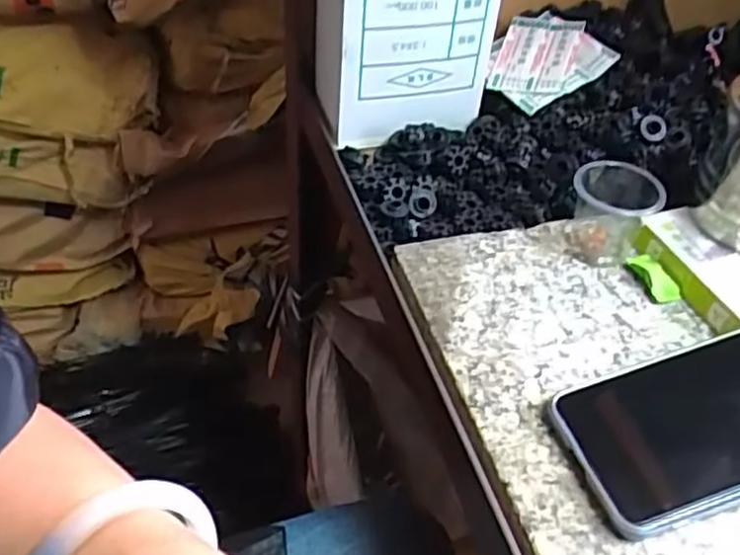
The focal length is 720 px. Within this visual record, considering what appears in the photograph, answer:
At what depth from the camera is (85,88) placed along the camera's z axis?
3.158ft

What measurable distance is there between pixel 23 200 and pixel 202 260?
0.30 metres

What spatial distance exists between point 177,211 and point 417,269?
2.830 feet

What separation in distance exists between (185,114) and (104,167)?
0.15 metres

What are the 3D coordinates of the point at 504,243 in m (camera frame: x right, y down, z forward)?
(0.082, -0.021, 0.439)

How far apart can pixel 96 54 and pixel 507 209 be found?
0.70 m

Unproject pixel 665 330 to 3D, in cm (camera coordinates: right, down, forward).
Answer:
(16.2, 2.9, 39.2)

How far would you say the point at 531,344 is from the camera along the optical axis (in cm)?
37.9

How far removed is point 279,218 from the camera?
1.30 meters

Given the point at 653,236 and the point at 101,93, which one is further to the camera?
the point at 101,93

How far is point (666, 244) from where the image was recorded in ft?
1.38

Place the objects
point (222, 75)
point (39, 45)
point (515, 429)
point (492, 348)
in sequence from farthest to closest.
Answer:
point (222, 75) → point (39, 45) → point (492, 348) → point (515, 429)

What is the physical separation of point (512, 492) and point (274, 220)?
3.362ft

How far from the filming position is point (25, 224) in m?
1.19

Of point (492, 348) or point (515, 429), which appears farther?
point (492, 348)

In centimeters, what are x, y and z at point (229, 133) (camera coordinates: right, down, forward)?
(-21.0, -21.5, 106.9)

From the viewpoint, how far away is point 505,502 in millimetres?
316

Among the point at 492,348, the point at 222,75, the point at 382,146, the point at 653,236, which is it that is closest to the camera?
the point at 492,348

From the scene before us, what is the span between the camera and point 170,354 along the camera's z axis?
1274 millimetres

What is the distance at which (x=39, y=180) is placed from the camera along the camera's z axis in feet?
3.50

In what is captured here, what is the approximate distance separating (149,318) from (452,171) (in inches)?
37.83

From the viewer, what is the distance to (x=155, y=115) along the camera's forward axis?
1000 mm

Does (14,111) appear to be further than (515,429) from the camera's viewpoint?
Yes
